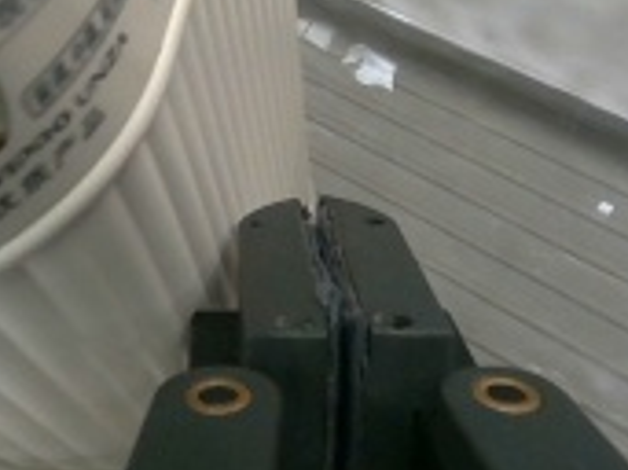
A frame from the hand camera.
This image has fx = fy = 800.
**Question:** Which is more close to camera, pixel column 490, row 38 or the tray floor near column 604, row 313?
**Answer:** The tray floor near column 604, row 313.

**Question:** the camera and pixel column 563, row 108 more than 13 cm apart?
**Answer:** Yes.

**Question:** Less than 9 cm between the lens and pixel column 541, row 42?
**Answer:** No.

**Question:** So how far away from us is pixel column 615, row 185 in this picture? Round it.
**Answer:** 19 cm.

